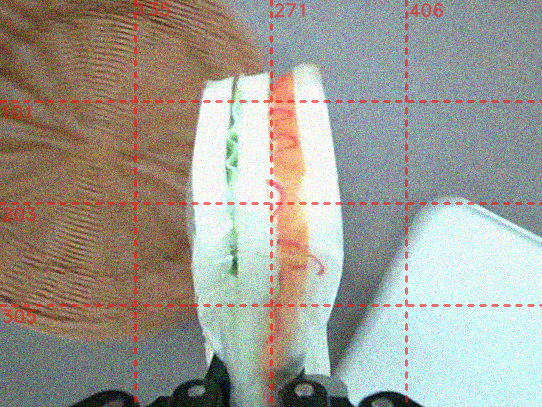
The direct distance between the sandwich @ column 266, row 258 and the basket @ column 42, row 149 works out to 32.6 centimetres.
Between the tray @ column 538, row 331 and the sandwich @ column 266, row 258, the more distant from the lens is the tray.
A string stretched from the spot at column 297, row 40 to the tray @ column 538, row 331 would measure 32.4 centimetres.
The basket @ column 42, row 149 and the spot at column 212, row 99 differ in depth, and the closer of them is the spot at column 212, row 99.
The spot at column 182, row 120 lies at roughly 38.8 centimetres from the camera.
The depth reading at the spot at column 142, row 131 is 39.2 centimetres.
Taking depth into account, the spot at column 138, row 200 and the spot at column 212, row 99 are 23.9 centimetres apart.
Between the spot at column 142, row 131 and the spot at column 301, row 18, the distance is 16.1 centimetres.
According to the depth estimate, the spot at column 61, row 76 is 39.4 centimetres from the camera.
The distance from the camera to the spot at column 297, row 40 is 38.9 centimetres.
